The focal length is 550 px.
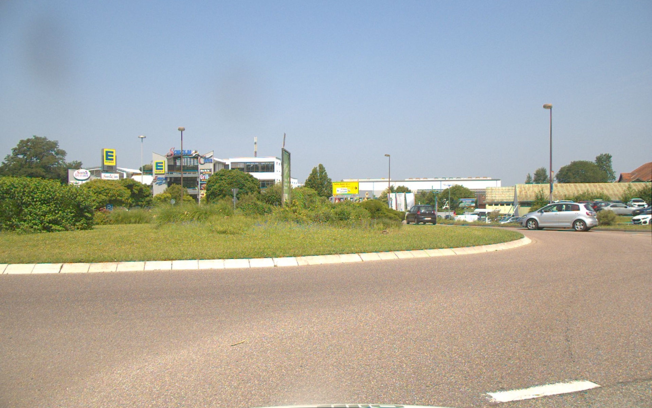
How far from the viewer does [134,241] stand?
14.2 metres

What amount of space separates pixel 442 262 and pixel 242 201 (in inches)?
1907

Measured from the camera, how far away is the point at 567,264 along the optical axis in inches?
477

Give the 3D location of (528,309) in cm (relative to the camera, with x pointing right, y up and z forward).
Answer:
(267, -141, 743)

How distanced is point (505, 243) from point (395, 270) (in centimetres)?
702

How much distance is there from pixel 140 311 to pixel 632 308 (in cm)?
666

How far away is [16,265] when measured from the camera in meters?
10.5

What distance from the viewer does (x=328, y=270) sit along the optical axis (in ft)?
35.0

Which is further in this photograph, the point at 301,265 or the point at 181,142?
the point at 181,142

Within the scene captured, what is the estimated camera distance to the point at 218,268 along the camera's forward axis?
35.8 ft

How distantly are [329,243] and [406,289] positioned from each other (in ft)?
18.1

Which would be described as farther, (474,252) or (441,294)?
(474,252)

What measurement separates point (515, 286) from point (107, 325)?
636 centimetres

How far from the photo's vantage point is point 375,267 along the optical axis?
1119 centimetres

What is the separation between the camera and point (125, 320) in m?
6.66

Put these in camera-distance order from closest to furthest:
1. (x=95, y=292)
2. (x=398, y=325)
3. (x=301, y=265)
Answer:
(x=398, y=325) → (x=95, y=292) → (x=301, y=265)

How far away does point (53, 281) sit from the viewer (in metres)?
9.50

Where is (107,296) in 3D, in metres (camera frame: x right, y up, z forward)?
(-3.31, -1.35, 8.11)

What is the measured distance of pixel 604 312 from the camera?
289 inches

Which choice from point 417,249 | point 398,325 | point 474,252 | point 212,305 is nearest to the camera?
point 398,325

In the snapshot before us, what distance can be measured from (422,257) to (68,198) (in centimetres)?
1278

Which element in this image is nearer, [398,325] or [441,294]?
[398,325]

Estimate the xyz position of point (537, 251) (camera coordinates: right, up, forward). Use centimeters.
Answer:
(574, -133, 1526)
